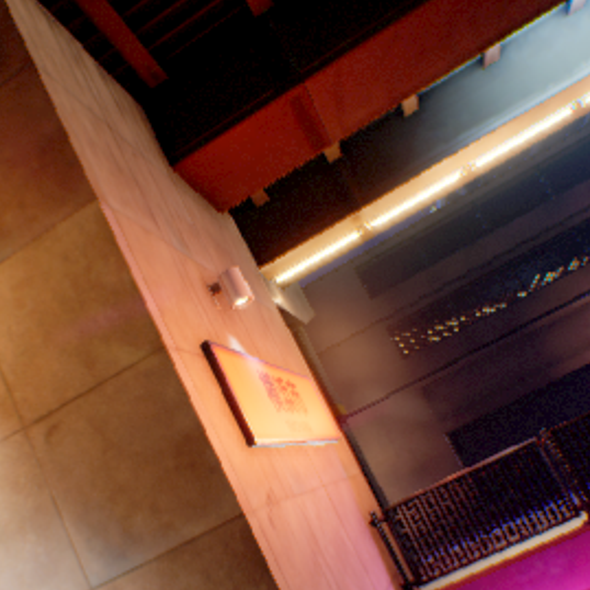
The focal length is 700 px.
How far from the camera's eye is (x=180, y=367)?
5834mm

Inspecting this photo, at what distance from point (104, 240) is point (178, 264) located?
156 centimetres

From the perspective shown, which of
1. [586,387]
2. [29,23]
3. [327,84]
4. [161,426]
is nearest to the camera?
[161,426]

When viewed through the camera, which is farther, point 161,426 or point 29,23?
point 29,23

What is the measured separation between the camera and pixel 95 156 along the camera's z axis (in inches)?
269

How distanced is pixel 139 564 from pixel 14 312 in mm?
2516

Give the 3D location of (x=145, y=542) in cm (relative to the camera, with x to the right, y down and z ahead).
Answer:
(-125, 206, 549)

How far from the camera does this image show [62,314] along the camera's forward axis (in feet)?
19.9

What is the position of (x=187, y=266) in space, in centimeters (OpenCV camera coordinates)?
(-125, -28, 792)

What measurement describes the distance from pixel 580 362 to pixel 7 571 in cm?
2657

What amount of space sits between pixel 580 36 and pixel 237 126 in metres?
8.25

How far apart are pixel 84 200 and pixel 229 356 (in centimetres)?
208

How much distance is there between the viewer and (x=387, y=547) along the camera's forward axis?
9.49 meters

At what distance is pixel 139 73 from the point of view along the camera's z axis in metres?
10.00

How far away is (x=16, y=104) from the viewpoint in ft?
21.7

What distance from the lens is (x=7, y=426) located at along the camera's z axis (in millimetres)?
5992

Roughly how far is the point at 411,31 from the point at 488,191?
21.8 metres

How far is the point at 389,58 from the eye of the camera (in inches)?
407

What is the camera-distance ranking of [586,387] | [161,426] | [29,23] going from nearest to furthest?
[161,426] < [29,23] < [586,387]

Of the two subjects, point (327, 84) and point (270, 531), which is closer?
point (270, 531)

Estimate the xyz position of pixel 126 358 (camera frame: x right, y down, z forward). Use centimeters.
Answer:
(-146, 57, 585)

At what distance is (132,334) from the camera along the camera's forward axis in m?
5.88
